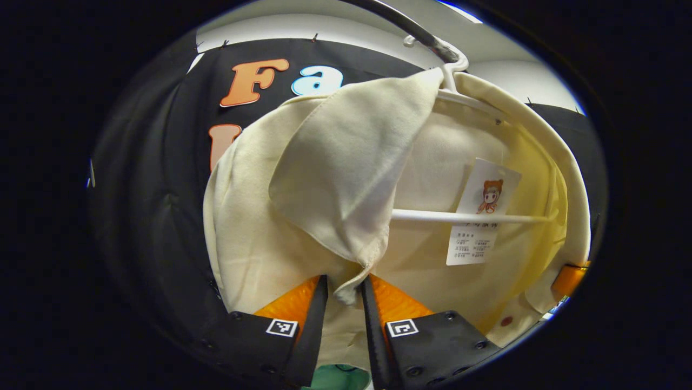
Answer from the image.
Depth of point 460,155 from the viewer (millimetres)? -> Estimated at 86 mm.
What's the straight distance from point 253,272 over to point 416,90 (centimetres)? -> Around 17.8 cm, point to point.
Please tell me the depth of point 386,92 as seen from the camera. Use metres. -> About 0.076 m from the camera.
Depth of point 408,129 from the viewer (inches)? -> The camera is 3.0 in from point 408,129.
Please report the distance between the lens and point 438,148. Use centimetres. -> 8.9 cm, roughly.
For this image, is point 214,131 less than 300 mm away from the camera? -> no
